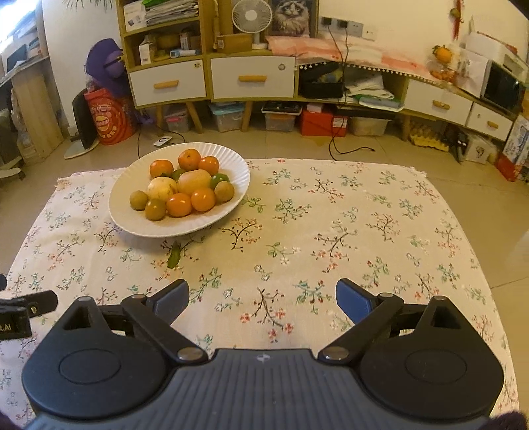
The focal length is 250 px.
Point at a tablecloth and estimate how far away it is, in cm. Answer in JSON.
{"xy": [364, 232], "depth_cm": 31.5}
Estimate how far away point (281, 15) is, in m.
0.88
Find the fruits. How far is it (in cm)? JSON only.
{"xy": [182, 189], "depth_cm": 32.5}
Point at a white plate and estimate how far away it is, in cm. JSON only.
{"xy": [132, 222], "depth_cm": 29.0}
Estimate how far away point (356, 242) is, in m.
0.30
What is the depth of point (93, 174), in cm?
42.5
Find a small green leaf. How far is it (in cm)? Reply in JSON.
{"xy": [174, 256], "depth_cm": 29.5}
